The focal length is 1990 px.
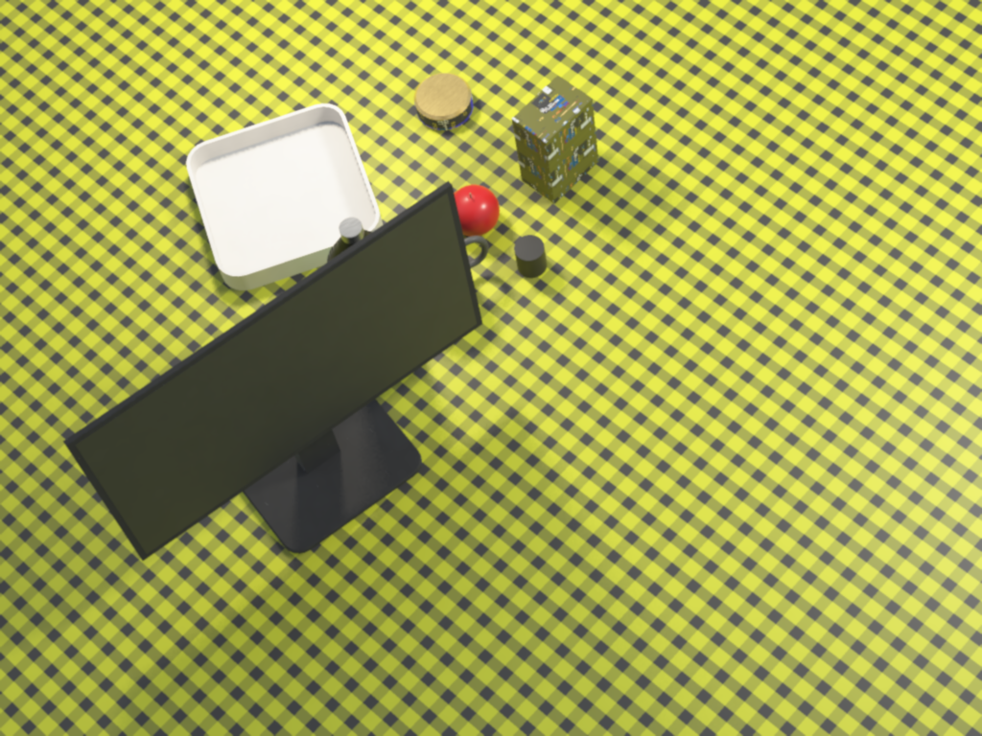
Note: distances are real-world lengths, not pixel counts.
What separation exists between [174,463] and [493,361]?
515 millimetres

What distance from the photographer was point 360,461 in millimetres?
2667

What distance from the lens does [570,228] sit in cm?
281.9

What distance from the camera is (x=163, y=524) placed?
8.213ft

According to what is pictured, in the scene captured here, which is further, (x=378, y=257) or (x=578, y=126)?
(x=578, y=126)

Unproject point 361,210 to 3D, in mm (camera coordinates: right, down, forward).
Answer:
(-188, -228, 2868)

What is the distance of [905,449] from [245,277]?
0.939 m

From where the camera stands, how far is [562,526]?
2601 mm

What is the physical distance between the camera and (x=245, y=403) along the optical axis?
242.0 cm

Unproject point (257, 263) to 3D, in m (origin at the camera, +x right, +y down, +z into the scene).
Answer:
(-0.334, -0.150, 2.844)

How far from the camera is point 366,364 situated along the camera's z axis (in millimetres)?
2535

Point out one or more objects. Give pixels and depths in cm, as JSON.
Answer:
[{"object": "can", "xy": [443, 102], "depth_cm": 290.5}, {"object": "monitor", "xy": [292, 395], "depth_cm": 247.4}]

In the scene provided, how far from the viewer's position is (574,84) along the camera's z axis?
2938mm

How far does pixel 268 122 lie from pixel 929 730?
4.187 feet

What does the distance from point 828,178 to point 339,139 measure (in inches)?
28.14

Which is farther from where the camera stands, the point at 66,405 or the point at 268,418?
the point at 66,405

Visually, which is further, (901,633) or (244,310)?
(244,310)

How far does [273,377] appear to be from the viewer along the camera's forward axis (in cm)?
241.6
